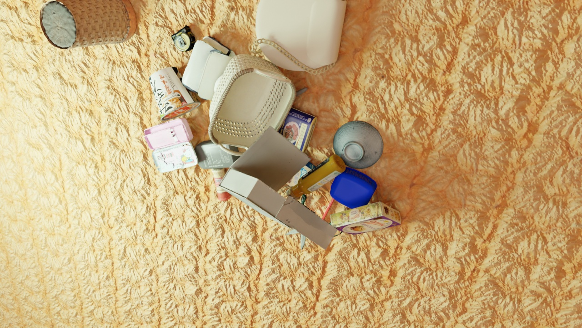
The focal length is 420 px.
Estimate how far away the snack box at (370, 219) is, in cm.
112.7
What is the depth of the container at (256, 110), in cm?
107.2
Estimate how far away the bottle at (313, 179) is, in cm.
114.3
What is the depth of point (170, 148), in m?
1.282
